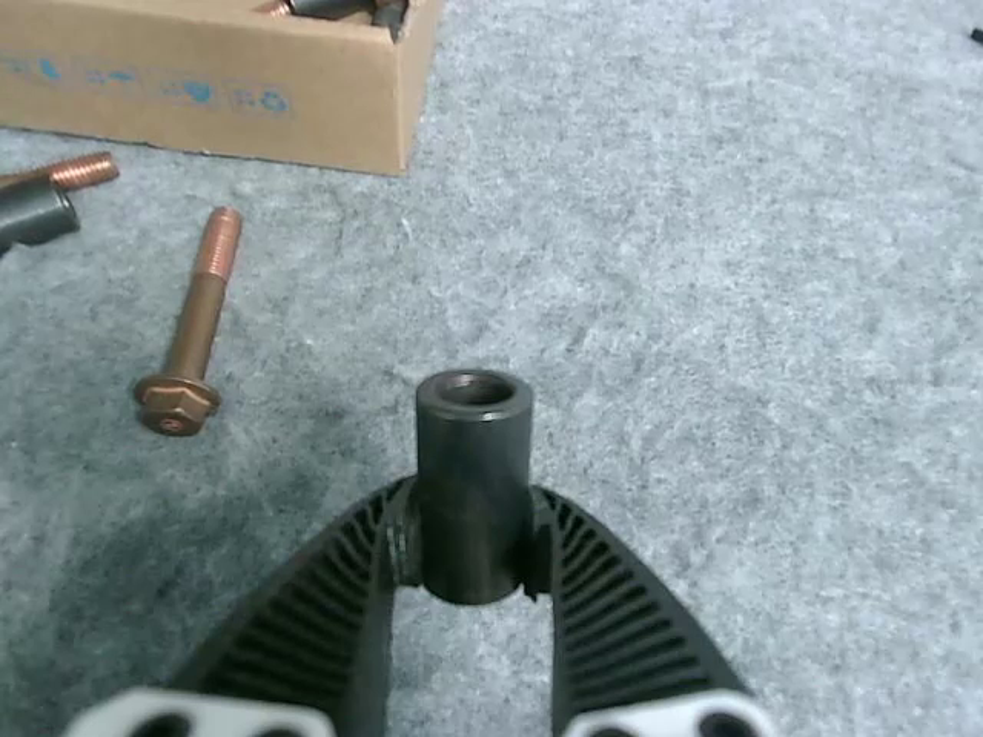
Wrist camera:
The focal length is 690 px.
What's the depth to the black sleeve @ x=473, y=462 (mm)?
112
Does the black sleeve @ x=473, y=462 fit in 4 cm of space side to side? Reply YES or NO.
YES.
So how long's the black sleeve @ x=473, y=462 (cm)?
4.1
